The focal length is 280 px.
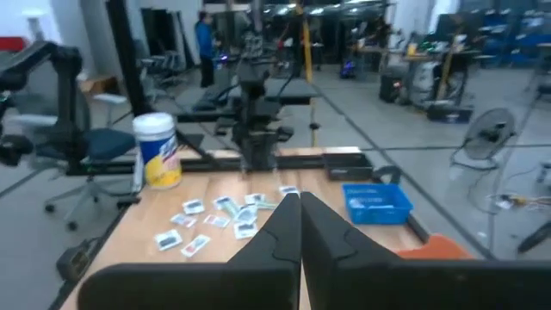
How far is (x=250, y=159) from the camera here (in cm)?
94.2

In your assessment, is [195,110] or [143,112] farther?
[195,110]

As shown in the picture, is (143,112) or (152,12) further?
(152,12)

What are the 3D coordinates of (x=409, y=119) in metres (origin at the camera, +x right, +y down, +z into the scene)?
(2.097, -0.572, 4.272)

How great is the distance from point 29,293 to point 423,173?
3.074 meters

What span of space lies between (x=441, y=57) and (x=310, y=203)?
5.212 meters

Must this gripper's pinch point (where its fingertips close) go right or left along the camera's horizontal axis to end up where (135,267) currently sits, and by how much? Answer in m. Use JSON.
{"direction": "left", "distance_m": 0.028}

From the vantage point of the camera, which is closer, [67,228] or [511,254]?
[511,254]

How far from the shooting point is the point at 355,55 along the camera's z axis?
5.882 metres

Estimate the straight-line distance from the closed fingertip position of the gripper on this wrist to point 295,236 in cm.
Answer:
4.0

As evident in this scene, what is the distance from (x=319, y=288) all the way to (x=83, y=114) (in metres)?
2.590

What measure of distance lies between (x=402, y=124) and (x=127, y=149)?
363.1 cm

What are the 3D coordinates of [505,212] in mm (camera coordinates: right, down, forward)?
(1796, 431, 2127)

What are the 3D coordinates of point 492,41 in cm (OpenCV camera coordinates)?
(426.5, -222.5, 535.0)

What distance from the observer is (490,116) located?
264.7 centimetres

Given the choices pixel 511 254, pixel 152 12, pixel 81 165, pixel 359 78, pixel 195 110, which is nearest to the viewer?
pixel 81 165

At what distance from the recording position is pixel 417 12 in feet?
16.932

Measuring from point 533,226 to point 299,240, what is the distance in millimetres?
2690

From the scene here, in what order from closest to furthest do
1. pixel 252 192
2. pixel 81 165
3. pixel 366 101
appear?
1. pixel 252 192
2. pixel 81 165
3. pixel 366 101

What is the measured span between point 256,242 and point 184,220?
0.689 metres

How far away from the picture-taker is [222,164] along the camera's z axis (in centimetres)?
93.9

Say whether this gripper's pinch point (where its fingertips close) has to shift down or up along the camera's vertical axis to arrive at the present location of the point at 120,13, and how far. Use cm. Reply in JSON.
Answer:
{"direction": "up", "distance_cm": 40.0}

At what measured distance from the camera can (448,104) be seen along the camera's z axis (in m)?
4.155

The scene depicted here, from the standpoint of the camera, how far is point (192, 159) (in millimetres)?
974

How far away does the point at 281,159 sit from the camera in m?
0.990

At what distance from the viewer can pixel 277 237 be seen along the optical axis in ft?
0.224

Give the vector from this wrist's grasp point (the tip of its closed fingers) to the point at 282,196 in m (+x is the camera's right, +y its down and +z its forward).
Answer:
(0.017, 0.098, 0.694)
